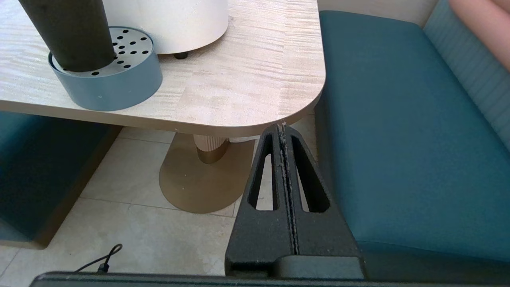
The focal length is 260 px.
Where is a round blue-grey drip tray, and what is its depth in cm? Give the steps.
Location: (112, 88)
Edges: (66, 90), (153, 52)
Size in pixels = √((153 − 66)² + (90 − 52)²) = 95 px
Real size ≈ 10.4 cm
Depth = focal length × real size ÷ size in pixels = 260 × 10.4 ÷ 95 = 28.5 cm
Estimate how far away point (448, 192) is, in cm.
55.2
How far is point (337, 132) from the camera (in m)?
0.662
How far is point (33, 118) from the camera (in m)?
0.719
